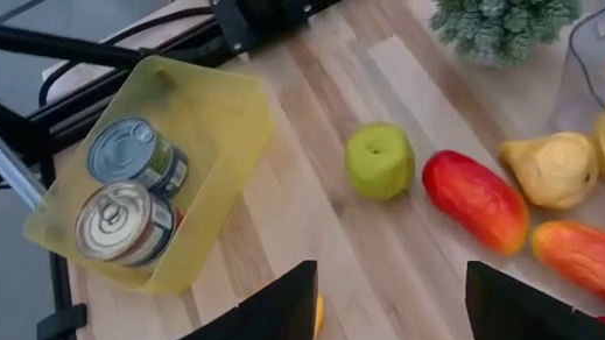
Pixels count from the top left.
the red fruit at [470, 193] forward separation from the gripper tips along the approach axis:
22.6 centimeters.
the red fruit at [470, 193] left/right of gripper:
Right.
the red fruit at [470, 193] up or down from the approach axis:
Down.
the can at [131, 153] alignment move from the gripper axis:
25.5 centimeters to the left, 2.9 centimeters down.
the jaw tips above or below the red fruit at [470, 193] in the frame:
Below.
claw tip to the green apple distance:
25.4 centimeters.
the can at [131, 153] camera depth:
41.1 centimeters.
